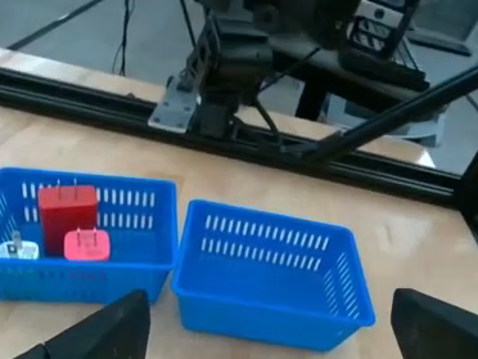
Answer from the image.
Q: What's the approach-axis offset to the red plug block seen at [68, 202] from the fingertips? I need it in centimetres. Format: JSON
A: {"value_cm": 22.5}
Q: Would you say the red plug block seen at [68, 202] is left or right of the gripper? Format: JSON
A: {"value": "left"}
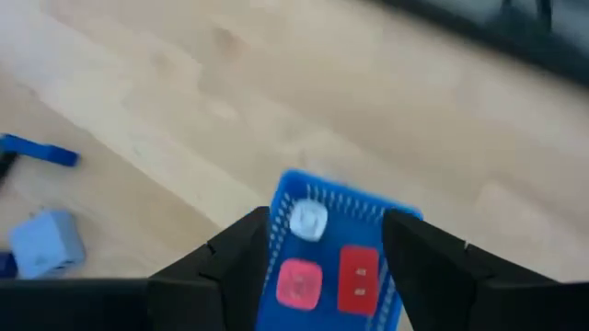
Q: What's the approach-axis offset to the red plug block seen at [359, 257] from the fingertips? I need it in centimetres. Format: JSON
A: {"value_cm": 8.3}
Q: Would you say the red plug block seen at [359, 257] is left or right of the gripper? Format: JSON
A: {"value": "right"}
